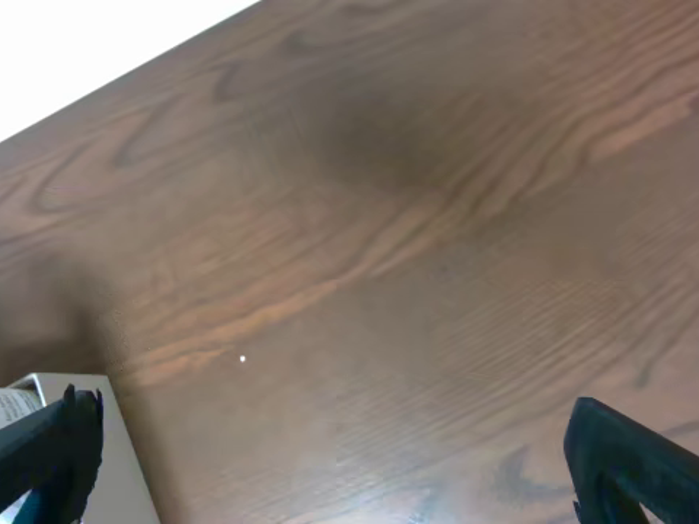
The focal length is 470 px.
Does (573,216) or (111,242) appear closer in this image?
(573,216)

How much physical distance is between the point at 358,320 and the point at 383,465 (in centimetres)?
12.1

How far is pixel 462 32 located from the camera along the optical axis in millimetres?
485

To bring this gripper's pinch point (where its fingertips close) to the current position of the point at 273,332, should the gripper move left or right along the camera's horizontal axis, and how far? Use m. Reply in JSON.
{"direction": "left", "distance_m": 0.067}

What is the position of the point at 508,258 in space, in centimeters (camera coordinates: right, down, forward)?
(13.9, -0.3, 41.9)

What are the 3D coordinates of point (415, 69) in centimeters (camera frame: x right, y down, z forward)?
(6.7, -19.7, 48.2)

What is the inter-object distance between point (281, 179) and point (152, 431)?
0.267 metres

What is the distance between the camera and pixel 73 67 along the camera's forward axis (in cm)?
50.8

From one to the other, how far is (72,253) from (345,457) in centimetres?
34.9

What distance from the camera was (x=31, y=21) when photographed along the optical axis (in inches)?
17.65

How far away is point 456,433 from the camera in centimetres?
38.8

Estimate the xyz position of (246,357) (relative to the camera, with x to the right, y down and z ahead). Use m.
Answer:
(-0.094, 0.087, 0.430)

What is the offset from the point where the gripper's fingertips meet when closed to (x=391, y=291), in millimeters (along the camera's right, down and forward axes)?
(41, -8, 331)

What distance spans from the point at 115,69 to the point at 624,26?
53.9 cm

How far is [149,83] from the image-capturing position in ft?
1.734

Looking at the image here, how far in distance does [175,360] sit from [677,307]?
0.435 metres

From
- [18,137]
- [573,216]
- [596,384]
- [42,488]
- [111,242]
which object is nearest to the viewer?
[42,488]

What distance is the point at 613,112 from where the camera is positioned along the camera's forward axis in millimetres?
438

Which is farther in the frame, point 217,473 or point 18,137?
point 18,137

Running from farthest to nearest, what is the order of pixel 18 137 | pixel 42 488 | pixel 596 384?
pixel 18 137 > pixel 596 384 > pixel 42 488

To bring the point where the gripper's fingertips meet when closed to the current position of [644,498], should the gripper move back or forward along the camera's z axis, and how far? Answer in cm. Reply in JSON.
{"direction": "back", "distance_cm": 2.1}

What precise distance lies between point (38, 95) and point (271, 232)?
325mm

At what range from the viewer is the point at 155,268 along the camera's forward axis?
0.467m

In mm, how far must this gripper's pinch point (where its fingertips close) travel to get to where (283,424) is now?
337

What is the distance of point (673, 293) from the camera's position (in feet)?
1.284

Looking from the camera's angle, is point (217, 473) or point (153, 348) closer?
point (217, 473)

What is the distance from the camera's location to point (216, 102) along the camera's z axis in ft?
1.667
